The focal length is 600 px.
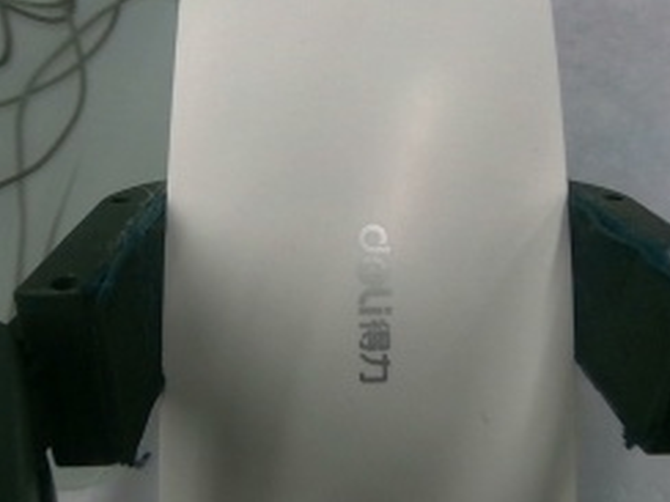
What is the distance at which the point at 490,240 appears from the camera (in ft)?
0.32

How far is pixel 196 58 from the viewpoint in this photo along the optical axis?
0.10 meters

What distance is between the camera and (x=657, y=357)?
7.6 centimetres

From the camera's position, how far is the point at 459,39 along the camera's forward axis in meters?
0.10

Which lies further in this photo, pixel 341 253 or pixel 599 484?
pixel 599 484

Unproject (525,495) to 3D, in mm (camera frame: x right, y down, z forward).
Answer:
(30, 39, 93)

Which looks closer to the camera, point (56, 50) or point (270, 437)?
point (270, 437)

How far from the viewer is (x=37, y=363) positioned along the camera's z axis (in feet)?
0.24

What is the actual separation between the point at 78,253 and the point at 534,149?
0.07 metres

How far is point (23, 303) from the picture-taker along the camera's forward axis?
0.07 metres

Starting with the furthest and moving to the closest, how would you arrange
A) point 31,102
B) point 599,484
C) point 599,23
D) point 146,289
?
1. point 31,102
2. point 599,23
3. point 599,484
4. point 146,289

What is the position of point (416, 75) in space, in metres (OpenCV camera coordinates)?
(0.013, -0.029, 0.099)

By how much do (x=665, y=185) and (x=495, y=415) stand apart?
95 mm

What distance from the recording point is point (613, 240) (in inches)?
3.39

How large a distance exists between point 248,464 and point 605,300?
60 millimetres

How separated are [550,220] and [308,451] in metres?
0.05

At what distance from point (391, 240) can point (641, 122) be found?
0.10 m

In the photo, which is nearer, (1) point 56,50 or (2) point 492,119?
(2) point 492,119

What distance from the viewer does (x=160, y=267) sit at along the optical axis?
9.5 cm

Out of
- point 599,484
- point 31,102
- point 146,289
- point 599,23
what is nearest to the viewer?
point 146,289

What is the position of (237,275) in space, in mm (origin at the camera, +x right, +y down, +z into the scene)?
(-16, 4, 96)

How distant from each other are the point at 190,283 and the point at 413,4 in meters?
0.06

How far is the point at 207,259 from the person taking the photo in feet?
0.32
